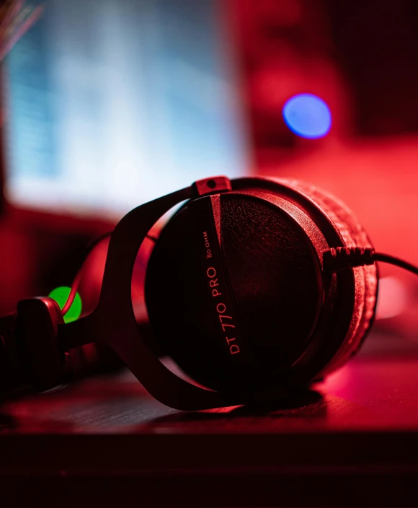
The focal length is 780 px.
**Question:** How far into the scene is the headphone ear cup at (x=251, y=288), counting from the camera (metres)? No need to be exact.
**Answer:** 0.33 meters

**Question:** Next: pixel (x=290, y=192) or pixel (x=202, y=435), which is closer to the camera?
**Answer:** pixel (x=202, y=435)

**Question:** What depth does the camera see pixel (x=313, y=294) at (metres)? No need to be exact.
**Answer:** 0.33 meters

